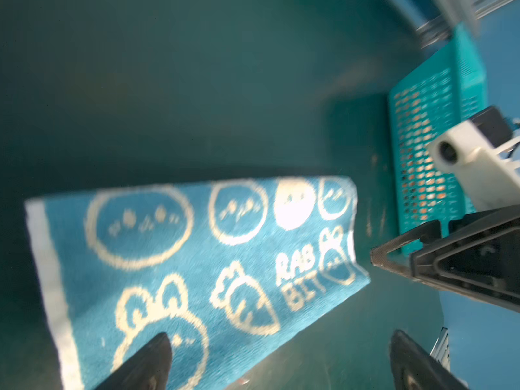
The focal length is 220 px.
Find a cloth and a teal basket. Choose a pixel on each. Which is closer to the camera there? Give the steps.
Cloth: at (221, 264), depth ≈ 15.6 cm
Teal basket: at (440, 94), depth ≈ 29.7 cm
Depths: 15.6 < 29.7
Answer: cloth
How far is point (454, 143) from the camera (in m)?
0.176
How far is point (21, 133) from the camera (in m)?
0.105
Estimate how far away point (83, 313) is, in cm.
10.9
